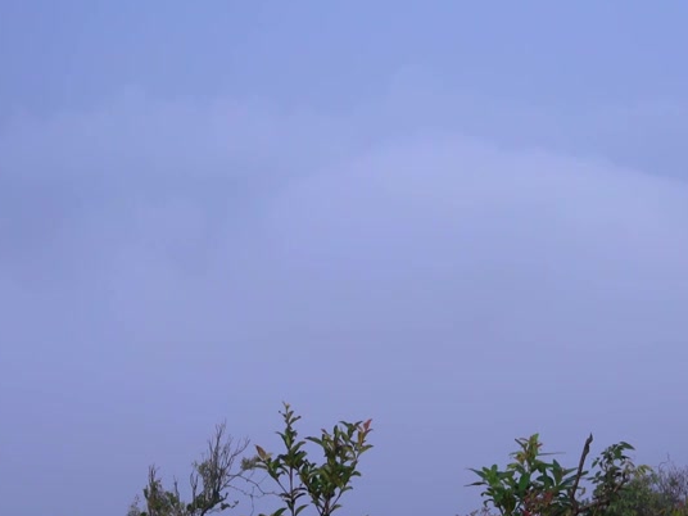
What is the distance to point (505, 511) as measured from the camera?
16.9 feet

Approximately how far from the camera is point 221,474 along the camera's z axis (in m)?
8.68

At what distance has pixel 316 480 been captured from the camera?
18.1 feet

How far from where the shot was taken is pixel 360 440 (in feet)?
18.2
